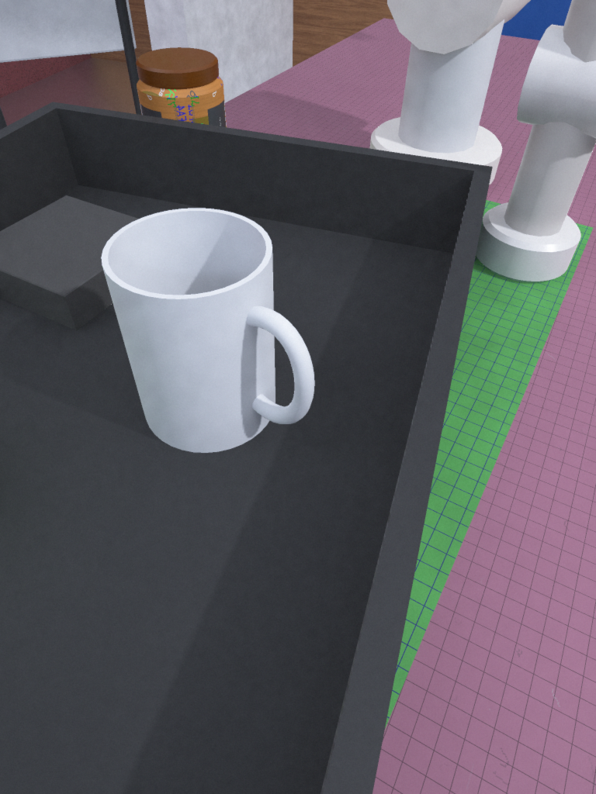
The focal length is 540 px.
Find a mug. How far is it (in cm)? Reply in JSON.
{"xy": [205, 336], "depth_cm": 25.3}
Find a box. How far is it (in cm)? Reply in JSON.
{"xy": [60, 260], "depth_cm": 39.5}
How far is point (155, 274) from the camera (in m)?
0.306
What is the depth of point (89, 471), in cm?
30.4
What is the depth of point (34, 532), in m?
0.278
